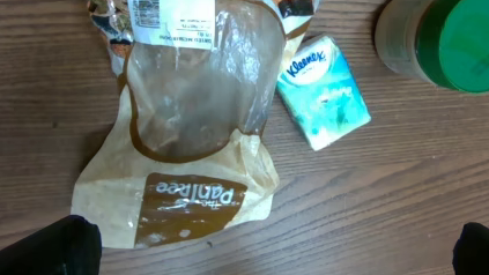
Input: Someone behind the camera is looking at the teal tissue pack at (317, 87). Which way should they turn their head to see the green-lidded jar, left or right?
Output: right
Input: If each object's y is its pixel distance from the top edge of the image, which is farther from zero, the teal tissue pack or the green-lidded jar?
Output: the teal tissue pack
Input: Facing the same way as the lens, would the green-lidded jar be off to your right or left?
Output: right
